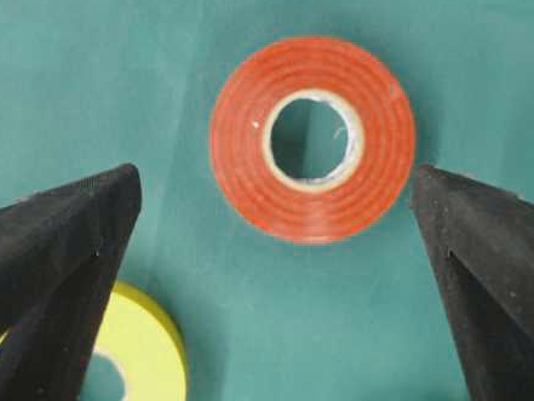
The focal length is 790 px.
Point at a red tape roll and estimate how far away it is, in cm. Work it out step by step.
Location: (321, 211)
Edge pixels: (313, 38), (313, 244)
Size in pixels = 244 - 38 = 206 px
Physical size ~ 7.2 cm
Distance = focal length * physical size / size in pixels = 790 * 7.2 / 206 = 27.6 cm
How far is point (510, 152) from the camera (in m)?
0.300
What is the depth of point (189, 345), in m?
0.296
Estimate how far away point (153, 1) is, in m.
0.287
